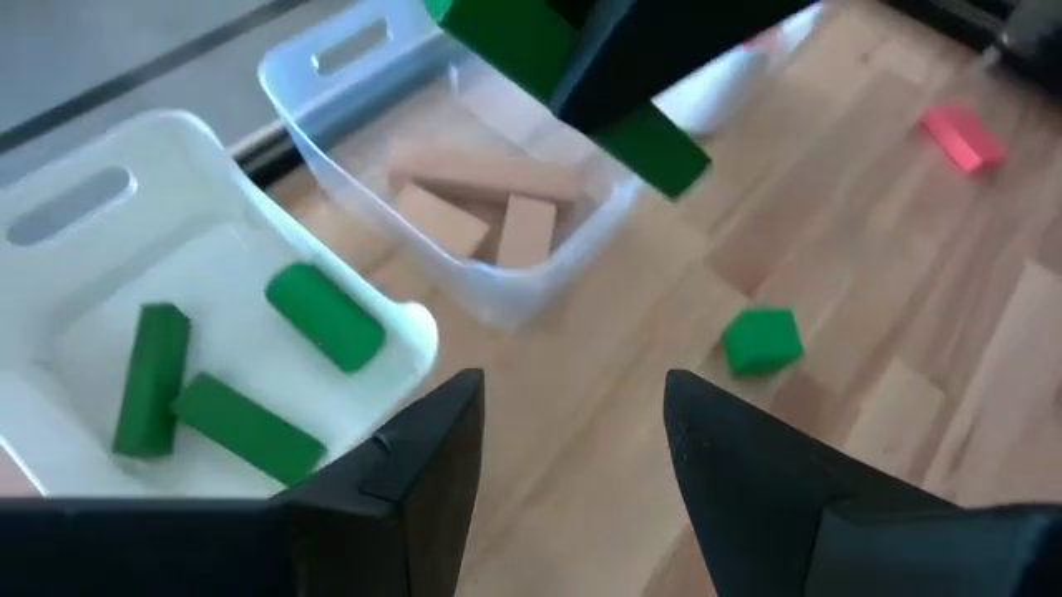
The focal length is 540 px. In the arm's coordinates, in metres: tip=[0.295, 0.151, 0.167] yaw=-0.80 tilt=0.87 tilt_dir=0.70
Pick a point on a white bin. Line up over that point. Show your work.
White bin: pixel (100, 282)
Going straight down, the gripper lands at: (526, 521)
Gap right in the image: about -0.236 m
Gap up in the image: about 0.116 m
Image right, in the arm's axes = (cos(yaw), sin(yaw)) = (cos(-0.80), sin(-0.80)) = (0.697, -0.717)
Image up, in the arm's axes = (-sin(yaw), cos(yaw)) = (0.717, 0.697)
Move = gap right * image right + gap up * image up = -0.236 * (0.697, -0.717) + 0.116 * (0.717, 0.697) = (-0.081, 0.250) m
Goal = tip + move = (0.295, 0.151) + (-0.081, 0.250) = (0.214, 0.401) m
Distance to move = sqrt((-0.081)^2 + 0.250^2) = 0.263 m
Lined up already (within 0.02 m)? 0.263 >= 0.02, so no
